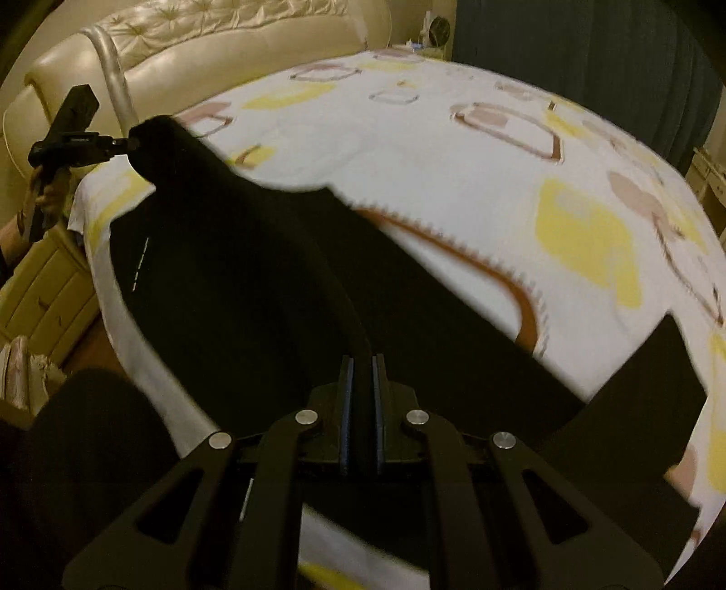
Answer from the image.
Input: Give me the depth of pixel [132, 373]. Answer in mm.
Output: approximately 191 mm
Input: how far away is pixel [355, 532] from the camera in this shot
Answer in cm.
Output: approximately 12.1 cm
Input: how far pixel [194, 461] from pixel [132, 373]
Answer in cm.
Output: approximately 22.7 cm
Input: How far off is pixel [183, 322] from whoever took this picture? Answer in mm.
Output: approximately 211 mm
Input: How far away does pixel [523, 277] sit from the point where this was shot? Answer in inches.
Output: approximately 9.5 in
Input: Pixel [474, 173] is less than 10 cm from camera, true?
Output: no
